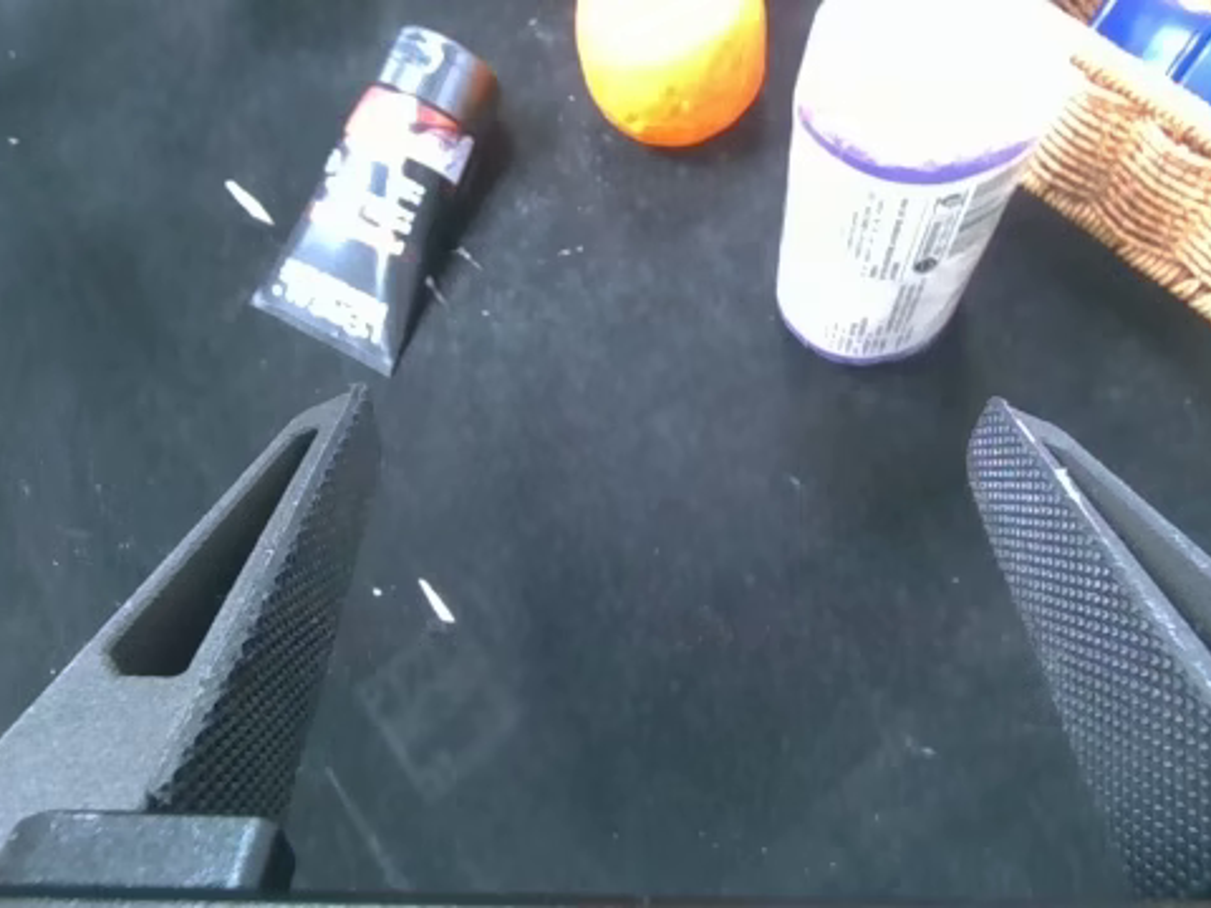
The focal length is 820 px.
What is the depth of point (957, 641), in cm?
26.3
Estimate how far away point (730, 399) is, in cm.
30.2
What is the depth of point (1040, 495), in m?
0.112
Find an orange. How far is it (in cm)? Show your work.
Location: (672, 51)
Edge pixels: (584, 73), (763, 73)
Apparent size = 763 − 584 = 179 px
Actual size ≈ 6.8 cm
Distance from the camera = focal length × actual size ÷ apparent size = 820 × 6.8 ÷ 179 = 31.2 cm
